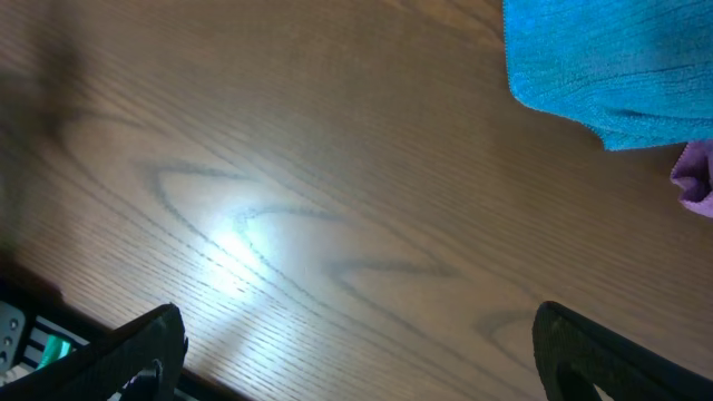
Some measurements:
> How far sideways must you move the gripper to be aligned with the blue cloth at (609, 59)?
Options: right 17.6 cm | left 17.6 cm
right 17.6 cm
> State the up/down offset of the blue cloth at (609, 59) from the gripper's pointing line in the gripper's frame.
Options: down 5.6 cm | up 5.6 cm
up 5.6 cm
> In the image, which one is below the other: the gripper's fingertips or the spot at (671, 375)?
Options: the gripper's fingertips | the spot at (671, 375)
the spot at (671, 375)
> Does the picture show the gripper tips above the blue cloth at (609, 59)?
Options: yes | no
no
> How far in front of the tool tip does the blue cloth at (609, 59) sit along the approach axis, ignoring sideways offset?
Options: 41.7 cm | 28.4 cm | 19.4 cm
19.4 cm
